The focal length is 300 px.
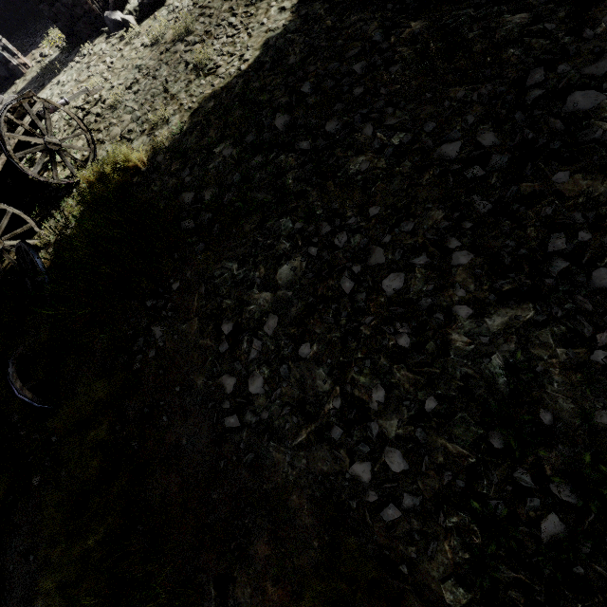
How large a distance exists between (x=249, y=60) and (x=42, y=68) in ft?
23.0

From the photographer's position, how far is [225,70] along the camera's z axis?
189 inches

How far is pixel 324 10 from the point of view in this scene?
14.6 ft

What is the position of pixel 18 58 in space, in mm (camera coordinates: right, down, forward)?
(-7406, -6371, 7887)

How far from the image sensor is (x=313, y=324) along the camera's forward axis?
8.96ft

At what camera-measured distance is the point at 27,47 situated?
8.63 m

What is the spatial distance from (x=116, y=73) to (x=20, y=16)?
24.0 ft

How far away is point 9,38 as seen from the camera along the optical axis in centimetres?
937

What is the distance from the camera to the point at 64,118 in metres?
6.23

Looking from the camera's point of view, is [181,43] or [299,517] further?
[181,43]

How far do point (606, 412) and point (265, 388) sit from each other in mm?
2306

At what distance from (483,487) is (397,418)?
2.03 feet

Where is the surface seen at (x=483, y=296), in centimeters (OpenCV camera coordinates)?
(136, -5, 229)

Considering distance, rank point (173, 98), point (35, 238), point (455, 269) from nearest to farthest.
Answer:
point (455, 269) < point (35, 238) < point (173, 98)

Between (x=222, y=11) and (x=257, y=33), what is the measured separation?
147 centimetres

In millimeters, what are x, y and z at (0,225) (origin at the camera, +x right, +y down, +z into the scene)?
(-4501, -1162, 4508)

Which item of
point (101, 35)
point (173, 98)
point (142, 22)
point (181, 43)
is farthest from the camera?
point (101, 35)

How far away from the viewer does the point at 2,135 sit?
4309mm

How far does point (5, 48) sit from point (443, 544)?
1292cm

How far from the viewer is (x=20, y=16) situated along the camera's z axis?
31.0ft

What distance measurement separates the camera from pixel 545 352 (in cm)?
203

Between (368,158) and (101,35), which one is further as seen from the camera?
(101,35)
